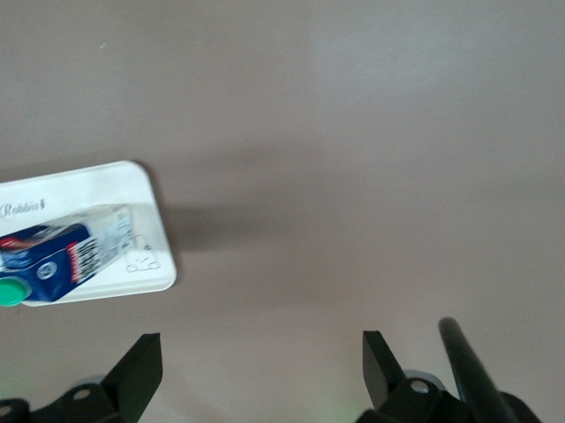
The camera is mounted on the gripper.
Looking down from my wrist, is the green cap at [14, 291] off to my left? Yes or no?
Yes
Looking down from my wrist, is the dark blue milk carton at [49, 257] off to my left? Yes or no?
Yes
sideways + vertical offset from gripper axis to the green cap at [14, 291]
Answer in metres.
Go 0.265 metres left and 0.042 metres down.
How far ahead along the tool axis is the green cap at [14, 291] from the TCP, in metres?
Something like 0.183 metres.
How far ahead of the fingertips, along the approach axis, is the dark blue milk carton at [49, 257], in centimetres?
20.4 centimetres forward.
